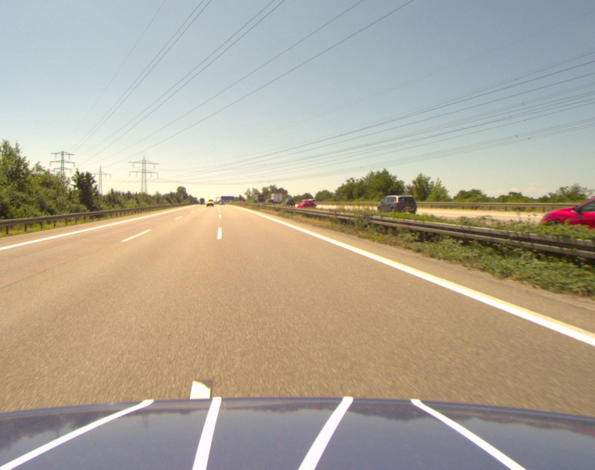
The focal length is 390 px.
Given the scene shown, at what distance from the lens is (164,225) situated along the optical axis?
2437cm

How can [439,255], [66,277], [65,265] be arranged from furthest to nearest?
1. [439,255]
2. [65,265]
3. [66,277]

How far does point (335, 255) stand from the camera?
37.2 feet

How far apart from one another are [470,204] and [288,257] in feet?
118

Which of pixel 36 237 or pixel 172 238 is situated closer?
pixel 172 238

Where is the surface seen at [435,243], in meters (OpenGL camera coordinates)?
(3.68, -0.19, -12.12)

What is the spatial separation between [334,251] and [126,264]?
6012 millimetres

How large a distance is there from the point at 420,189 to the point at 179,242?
5249 centimetres

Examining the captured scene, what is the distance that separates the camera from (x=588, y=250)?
7654mm

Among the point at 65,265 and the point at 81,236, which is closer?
the point at 65,265

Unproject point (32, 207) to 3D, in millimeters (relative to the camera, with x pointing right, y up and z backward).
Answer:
(-20137, 1961, -25735)

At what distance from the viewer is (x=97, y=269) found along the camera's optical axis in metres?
8.84

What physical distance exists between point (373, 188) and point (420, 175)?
2169 centimetres

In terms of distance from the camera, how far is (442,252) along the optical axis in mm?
11255

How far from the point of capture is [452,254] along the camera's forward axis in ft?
36.1

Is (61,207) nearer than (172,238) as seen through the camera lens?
No

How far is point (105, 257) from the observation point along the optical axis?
10778 mm

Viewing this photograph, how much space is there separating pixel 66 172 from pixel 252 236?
111ft

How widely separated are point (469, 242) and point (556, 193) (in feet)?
107

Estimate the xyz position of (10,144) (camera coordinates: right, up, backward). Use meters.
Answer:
(-24.06, 7.50, -27.77)

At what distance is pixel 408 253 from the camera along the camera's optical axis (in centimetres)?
1198

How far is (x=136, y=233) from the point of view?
1835 centimetres

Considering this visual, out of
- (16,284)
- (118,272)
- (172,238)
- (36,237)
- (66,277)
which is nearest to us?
(16,284)
